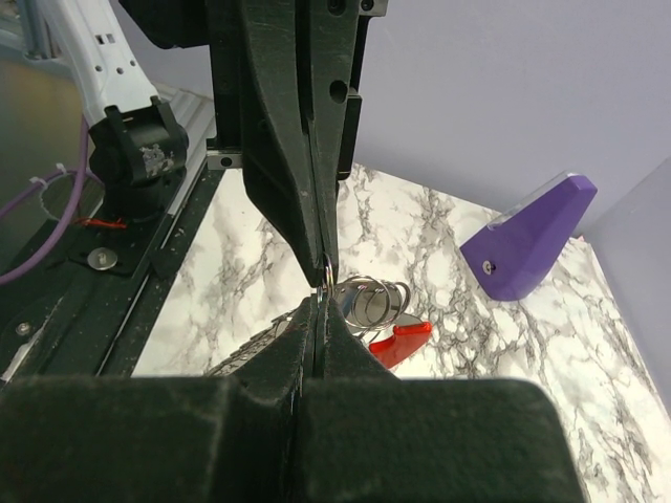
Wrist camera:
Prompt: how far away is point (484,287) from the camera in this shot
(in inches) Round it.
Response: 25

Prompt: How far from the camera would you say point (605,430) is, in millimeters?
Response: 537

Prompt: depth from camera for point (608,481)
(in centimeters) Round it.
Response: 49

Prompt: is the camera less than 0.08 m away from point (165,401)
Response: Yes.

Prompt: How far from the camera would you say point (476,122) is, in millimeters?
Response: 698

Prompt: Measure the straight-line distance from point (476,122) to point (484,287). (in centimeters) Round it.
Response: 28

